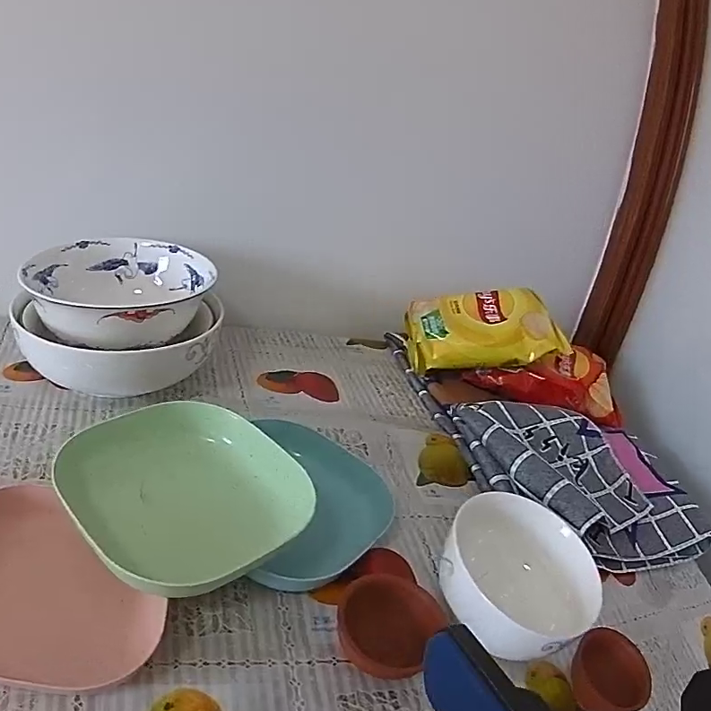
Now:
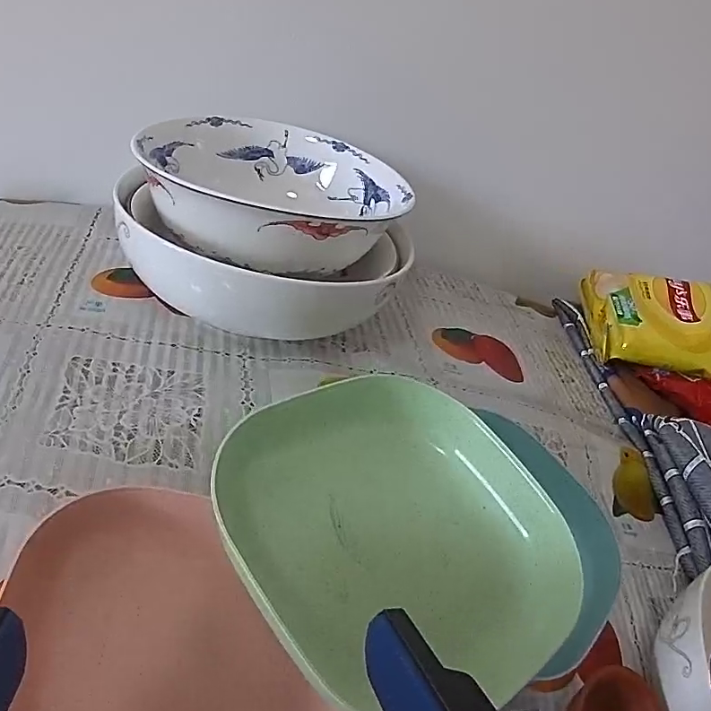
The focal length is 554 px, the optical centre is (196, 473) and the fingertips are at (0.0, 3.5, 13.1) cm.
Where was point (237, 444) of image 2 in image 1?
[71, 451]
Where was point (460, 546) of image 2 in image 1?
[228, 500]
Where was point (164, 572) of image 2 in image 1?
[39, 534]
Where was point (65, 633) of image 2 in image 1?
out of view
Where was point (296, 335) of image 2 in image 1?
[141, 391]
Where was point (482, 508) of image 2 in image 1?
[244, 473]
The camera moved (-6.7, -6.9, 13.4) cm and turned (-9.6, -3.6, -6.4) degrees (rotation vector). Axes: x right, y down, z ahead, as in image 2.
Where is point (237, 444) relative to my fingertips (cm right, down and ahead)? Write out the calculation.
Match in image 1: (71, 451)
Lens distortion: small
With the camera's turn undone = (71, 451) rotated by (9.6, 3.6, 6.4) degrees = (113, 345)
Disparity in x = 113 - 237 = -124 px
Pixels from centre = 113 - 196 = -83 px
Depth = (focal length × move right - pixels from centre × move ahead) / disparity = (554 × (-6.7) - (-83) × 13.4) / (-124) = (-3711.8 - (-1112.2)) / (-124) = -2599.6 / (-124) = 21.0 cm
Right of the camera = (x - centre x) × depth / focal length = (237 - 196) × 21.0 / 554 = 1.6 cm
Down from the camera = (y - centre y) × depth / focal length = (444 - 473) × 21.0 / 554 = -1.1 cm
From the fingertips = (right, down, depth) - fingertips = (1.6, -1.1, 21.0) - (0.0, 3.5, 13.1) = (1.6, -4.6, 7.9) cm
Would the fingertips close on that exact spot? no
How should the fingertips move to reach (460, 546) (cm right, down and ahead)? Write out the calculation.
Match in image 1: (228, 500)
Lens distortion: too large to triangulate
Estimated depth ≈ 21.3 cm
Right of the camera ≈ 11.2 cm
Down from the camera ≈ 3.1 cm
From the fingertips = (right, down, depth) - fingertips = (11.2, 3.1, 21.3) - (0.0, 3.5, 13.1) = (11.2, -0.4, 8.2) cm
Would the fingertips close on that exact spot? no
